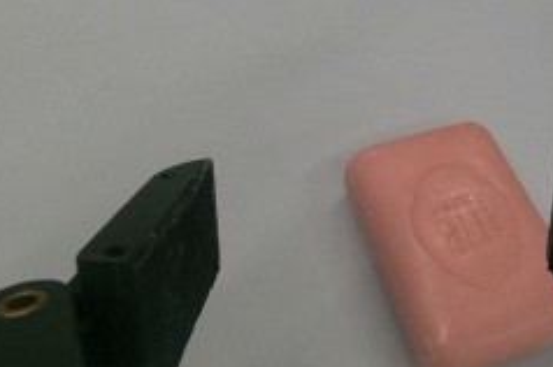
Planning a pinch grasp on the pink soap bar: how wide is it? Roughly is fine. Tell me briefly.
Maybe 52 mm.
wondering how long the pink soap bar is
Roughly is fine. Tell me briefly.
About 74 mm.
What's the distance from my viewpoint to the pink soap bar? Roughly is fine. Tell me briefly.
154 mm or so.
